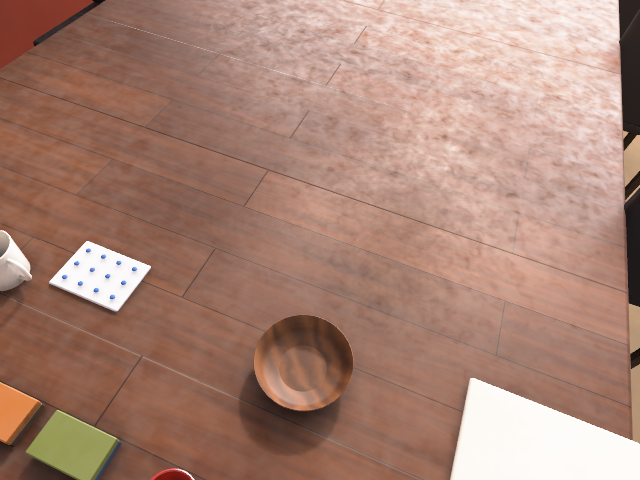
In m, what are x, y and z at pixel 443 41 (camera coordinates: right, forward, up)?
(0.484, 1.772, 0.778)

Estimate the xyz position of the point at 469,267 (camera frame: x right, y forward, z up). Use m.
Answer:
(0.373, 1.128, -0.069)

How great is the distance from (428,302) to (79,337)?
0.768 metres

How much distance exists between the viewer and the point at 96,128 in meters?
1.330

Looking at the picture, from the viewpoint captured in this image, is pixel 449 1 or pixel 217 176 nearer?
pixel 217 176

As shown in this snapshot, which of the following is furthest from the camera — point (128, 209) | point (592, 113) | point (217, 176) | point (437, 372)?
point (592, 113)

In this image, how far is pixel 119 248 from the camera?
1.085m

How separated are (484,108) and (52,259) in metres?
1.363

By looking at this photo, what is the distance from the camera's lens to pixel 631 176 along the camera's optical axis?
2613mm

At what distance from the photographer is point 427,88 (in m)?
1.574

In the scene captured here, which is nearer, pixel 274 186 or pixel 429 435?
pixel 429 435

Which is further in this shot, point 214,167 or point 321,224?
point 214,167

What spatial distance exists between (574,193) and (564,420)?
0.692 m

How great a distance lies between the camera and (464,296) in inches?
42.37

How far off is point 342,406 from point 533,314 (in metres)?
0.508

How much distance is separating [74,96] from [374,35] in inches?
43.14

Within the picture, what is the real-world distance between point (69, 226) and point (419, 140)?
3.312ft

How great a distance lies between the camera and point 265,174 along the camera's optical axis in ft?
4.162

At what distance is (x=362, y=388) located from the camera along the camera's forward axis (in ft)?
3.037

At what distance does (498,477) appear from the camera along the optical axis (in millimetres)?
830

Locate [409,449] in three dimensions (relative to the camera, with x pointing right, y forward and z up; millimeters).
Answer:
(171, 862, -399)

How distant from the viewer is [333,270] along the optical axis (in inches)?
43.03

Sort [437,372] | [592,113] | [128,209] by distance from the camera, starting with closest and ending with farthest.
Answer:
1. [437,372]
2. [128,209]
3. [592,113]
